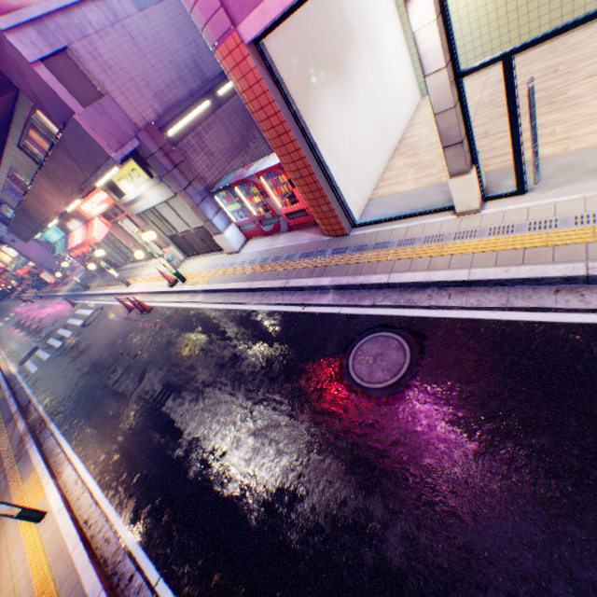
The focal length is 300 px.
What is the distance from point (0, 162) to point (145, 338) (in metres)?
12.6

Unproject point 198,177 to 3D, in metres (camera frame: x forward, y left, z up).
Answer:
(9.57, 3.22, 3.87)

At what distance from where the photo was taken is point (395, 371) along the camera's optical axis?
15.2 feet

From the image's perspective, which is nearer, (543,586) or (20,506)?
(543,586)

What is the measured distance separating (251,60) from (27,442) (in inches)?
494

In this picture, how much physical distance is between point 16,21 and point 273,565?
11.2 m

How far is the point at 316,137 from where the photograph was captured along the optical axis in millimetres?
6570

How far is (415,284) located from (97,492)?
26.1ft

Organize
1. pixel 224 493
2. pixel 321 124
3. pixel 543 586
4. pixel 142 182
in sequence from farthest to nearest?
1. pixel 142 182
2. pixel 321 124
3. pixel 224 493
4. pixel 543 586

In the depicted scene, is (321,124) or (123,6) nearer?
(321,124)

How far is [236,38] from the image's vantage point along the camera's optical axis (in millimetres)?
5035

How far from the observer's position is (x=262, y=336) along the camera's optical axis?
7.04 m

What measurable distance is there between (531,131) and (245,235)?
8.15m

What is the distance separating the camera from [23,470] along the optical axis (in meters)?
8.47

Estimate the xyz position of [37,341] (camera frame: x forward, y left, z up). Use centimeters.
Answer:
(1930, 1685, -280)

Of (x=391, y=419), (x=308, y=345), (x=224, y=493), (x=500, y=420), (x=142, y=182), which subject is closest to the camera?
(x=500, y=420)

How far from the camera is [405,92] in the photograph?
10141mm

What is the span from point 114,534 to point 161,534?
1284 mm

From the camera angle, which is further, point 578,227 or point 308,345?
point 308,345

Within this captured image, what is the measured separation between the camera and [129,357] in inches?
402

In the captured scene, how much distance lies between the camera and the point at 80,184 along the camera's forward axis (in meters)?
9.77

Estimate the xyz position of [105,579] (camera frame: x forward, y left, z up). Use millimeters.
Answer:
(4816, 3108, -4538)

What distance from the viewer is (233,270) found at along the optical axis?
9812mm
